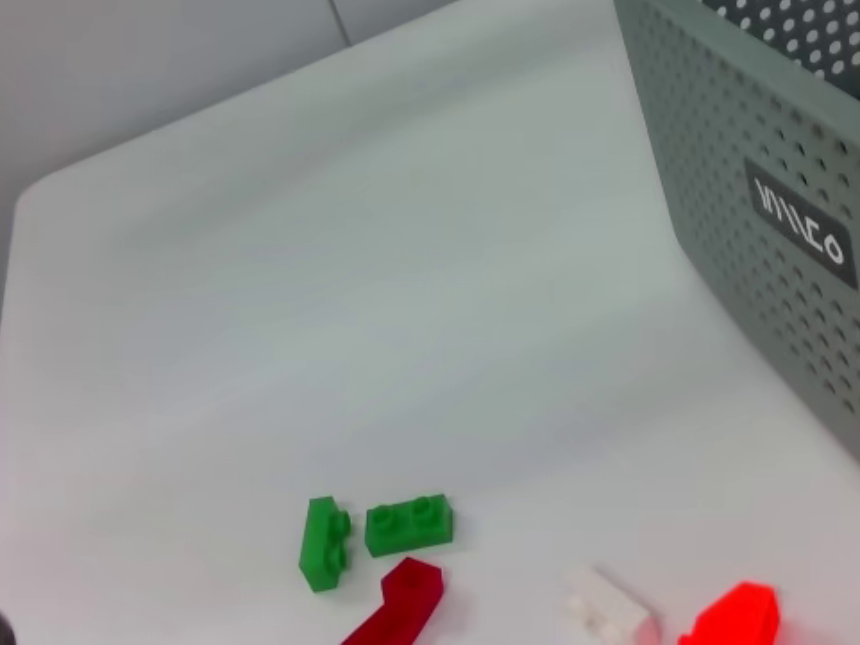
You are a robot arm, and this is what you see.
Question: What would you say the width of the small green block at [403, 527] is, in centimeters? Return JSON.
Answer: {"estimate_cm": 1.8}

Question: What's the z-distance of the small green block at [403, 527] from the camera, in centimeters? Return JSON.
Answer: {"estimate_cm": 39.9}

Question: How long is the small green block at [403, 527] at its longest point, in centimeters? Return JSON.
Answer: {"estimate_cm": 3.3}

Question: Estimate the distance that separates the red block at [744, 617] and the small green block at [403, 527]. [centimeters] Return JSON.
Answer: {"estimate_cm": 12.8}

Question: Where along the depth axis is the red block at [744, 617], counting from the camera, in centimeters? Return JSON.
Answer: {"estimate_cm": 32.3}

